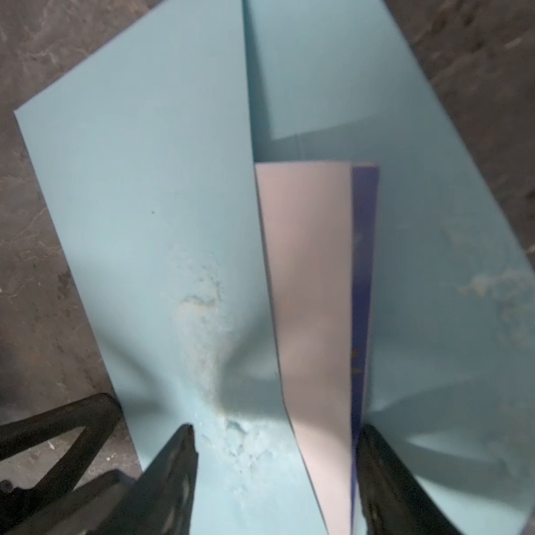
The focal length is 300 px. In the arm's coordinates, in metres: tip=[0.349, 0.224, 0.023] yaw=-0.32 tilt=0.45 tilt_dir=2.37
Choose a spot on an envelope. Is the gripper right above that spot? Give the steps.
Envelope: at (225, 84)
Going straight down, the gripper lands at: (283, 420)
Offset right in the picture ≈ -0.018 m
Offset up in the picture ≈ 0.097 m
Picture right, in the arm's axes = (cos(yaw), sin(yaw)) = (cos(-0.32), sin(-0.32)) = (0.949, -0.315)
Picture up, in the arm's axes = (-sin(yaw), cos(yaw)) = (0.315, 0.949)
Move = offset right × picture right + offset up × picture up = -0.018 × (0.949, -0.315) + 0.097 × (0.315, 0.949) = (0.013, 0.098) m
Target = tip + move = (0.349, 0.224) + (0.013, 0.098) = (0.362, 0.322) m
Distance to move = √(0.013² + 0.098²) = 0.099 m
Lined up (within 0.02 m)? 0.099 ≥ 0.02, so no
